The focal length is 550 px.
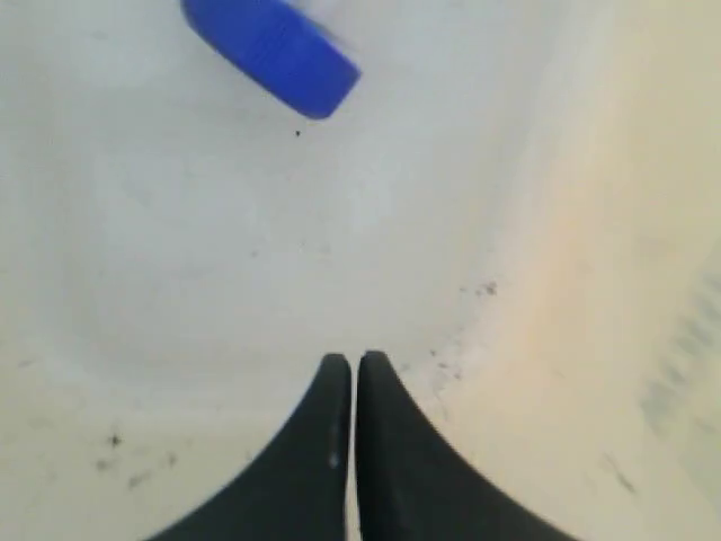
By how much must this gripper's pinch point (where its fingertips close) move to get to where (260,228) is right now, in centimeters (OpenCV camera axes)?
(-2.6, -3.7, 2.9)

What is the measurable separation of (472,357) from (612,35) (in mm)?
106

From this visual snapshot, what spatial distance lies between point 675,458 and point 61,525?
6.02 inches

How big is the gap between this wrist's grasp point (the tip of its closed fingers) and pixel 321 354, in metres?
0.058

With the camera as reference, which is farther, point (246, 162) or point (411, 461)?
point (246, 162)

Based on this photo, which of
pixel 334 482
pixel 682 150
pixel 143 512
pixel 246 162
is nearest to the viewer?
pixel 334 482

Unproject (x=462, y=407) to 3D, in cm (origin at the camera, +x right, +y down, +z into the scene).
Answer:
(3.5, 5.5, 19.1)

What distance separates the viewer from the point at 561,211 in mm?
147

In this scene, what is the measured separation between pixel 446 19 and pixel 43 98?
91mm

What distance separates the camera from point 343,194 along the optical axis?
0.147 metres

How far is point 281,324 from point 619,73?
0.365ft

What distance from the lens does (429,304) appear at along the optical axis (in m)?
0.172

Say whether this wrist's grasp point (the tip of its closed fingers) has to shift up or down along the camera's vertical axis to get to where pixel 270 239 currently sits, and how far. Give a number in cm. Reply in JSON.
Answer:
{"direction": "up", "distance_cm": 3.4}

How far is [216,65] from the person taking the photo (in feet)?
0.408

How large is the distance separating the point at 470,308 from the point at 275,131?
83 millimetres

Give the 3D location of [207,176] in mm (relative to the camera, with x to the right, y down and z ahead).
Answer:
(-38, -18, 139)

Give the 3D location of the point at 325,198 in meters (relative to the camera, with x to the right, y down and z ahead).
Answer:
(-0.009, -0.013, 0.147)

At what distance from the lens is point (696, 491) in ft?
0.349

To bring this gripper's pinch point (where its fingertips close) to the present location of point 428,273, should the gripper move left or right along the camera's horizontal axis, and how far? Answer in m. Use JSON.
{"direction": "right", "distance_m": 0.021}

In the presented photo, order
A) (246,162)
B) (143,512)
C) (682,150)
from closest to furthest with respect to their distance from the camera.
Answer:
(682,150), (246,162), (143,512)

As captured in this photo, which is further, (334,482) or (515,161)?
(515,161)

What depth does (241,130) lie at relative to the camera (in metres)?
0.134

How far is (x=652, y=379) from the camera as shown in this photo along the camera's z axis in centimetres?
11.7

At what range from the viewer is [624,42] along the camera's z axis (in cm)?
12.3

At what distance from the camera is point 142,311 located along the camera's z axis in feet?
0.521

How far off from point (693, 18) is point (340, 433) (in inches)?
3.93

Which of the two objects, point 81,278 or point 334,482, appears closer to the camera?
point 334,482
